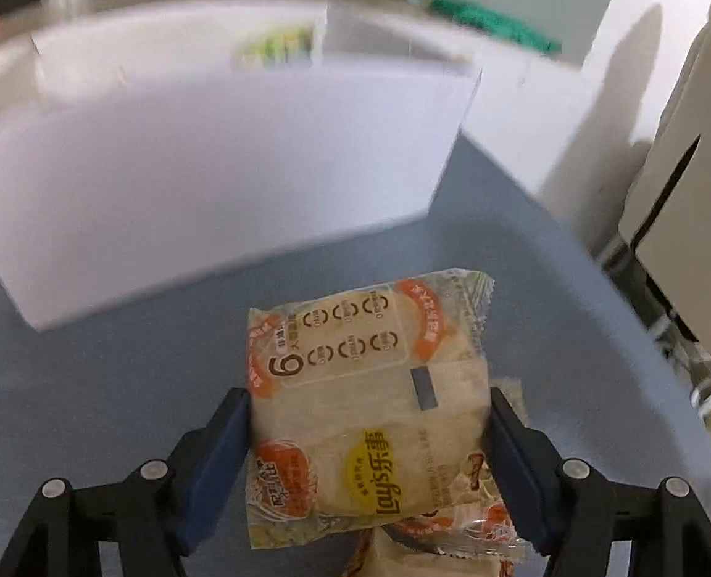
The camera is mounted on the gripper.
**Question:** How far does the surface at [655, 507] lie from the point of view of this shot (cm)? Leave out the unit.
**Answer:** 5.4

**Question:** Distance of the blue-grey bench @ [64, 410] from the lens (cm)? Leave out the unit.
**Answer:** 13.7

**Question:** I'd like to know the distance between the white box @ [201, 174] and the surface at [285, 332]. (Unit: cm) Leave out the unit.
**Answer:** 9.2

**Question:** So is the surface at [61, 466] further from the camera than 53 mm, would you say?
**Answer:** yes

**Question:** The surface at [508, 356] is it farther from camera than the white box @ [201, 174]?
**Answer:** yes

